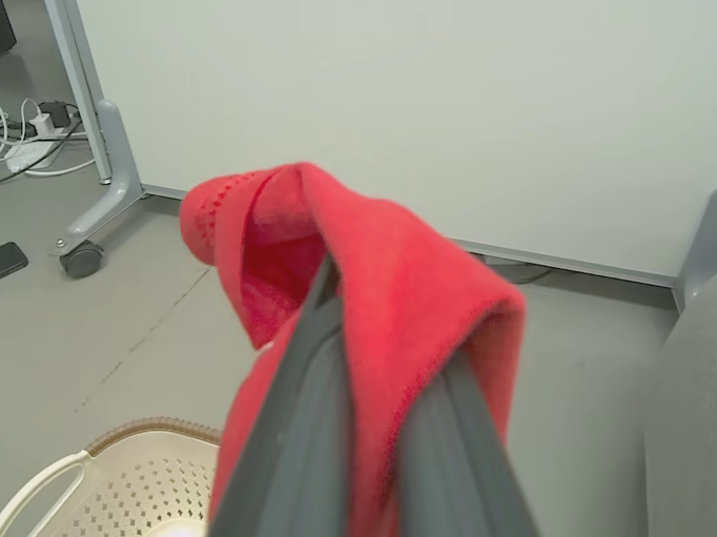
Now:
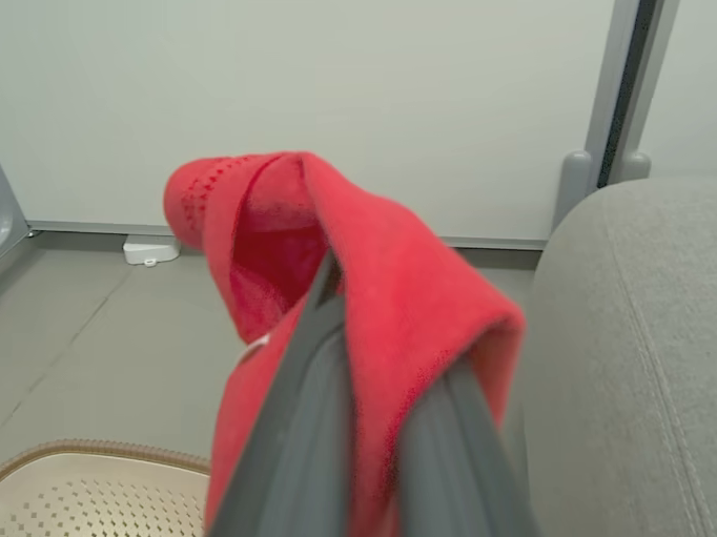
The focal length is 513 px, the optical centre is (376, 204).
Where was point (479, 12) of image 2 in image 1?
[642, 19]
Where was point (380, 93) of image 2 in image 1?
[513, 97]
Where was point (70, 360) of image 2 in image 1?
[170, 328]
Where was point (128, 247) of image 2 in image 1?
hidden
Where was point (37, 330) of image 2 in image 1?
[141, 292]
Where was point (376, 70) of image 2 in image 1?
[514, 73]
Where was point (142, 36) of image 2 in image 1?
[275, 15]
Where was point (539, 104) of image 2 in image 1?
[694, 128]
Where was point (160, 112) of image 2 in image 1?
[282, 94]
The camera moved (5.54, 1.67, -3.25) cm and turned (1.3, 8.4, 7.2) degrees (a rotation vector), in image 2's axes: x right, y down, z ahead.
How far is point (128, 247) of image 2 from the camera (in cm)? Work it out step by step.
Match in image 1: hidden, so can't triangulate
Estimated depth ≈ 91.4 cm
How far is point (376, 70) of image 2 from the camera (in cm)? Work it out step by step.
Match in image 1: (514, 73)
Lens distortion: small
Without the rotation = (514, 73) rotated by (-1.3, -8.4, -7.2) degrees = (419, 77)
Disparity in x = 419 − 376 = 43 px
Pixels from centre = 419 − 376 = 43 px
Depth = (focal length × move right − pixels from centre × move ahead) ÷ disparity = (513 × 5.54 − 43 × (-3.25)) ÷ 43 = (2842.02 − (-139.75)) ÷ 43 = 2981.77 ÷ 43 = 69.3 cm
